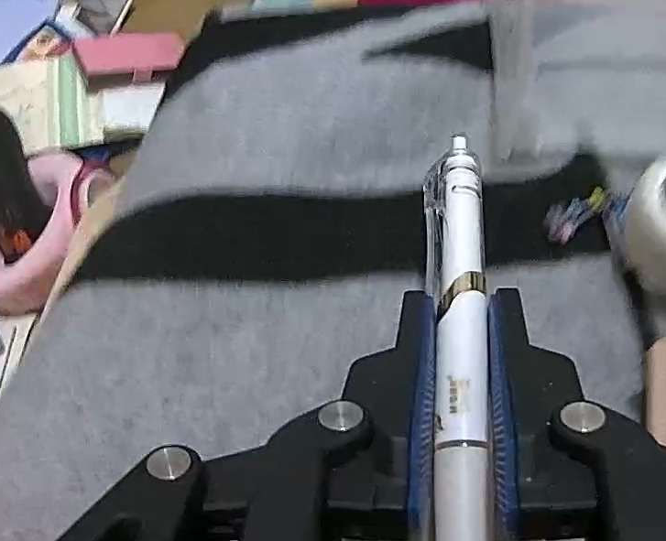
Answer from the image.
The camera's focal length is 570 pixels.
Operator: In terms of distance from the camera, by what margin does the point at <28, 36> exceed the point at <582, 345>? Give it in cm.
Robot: 45.1 cm.
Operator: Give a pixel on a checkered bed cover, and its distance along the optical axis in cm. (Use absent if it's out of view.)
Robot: absent
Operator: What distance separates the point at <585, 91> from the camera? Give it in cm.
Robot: 18.0 cm.
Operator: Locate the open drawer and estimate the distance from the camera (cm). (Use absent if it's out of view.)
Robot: absent
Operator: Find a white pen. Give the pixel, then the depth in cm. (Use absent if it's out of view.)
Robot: <458, 373>, 10.5 cm
